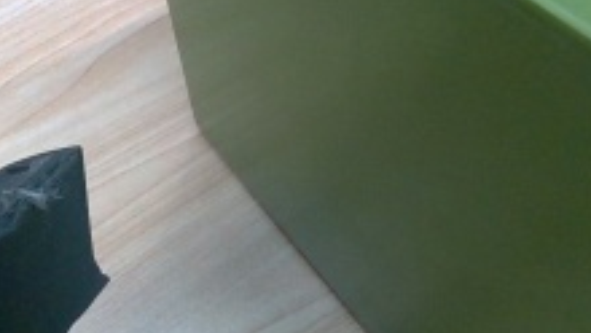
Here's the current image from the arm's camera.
Query: Could you estimate how far pixel <463, 302> is from the camera?
Result: 11.2 cm
Query: I'm trying to tell which is farther from the camera, pixel <100, 79> or pixel <178, 256>.
Result: Pixel <100, 79>
Query: Between pixel <468, 146> and pixel <149, 175>, which is at greater depth?
Result: Pixel <149, 175>
Query: Give me the range from the camera to pixel <41, 175>.
Result: 8.8 cm
Query: Pixel <149, 175> is how far from pixel <41, 175>?
Result: 11.8 cm
